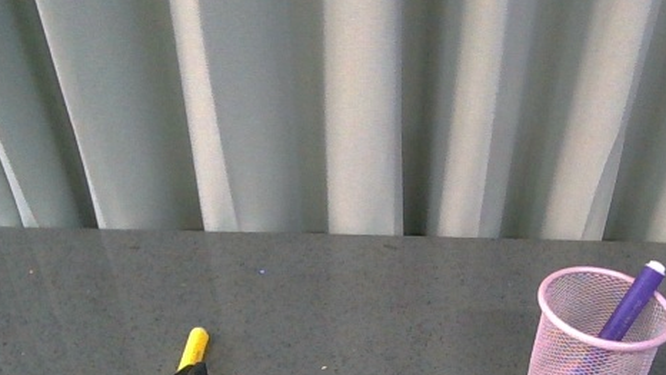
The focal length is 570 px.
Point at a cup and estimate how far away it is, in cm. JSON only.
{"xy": [596, 371], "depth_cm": 36.9}
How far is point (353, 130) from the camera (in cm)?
59.9
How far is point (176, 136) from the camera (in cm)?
64.2
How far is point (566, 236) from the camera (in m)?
0.682
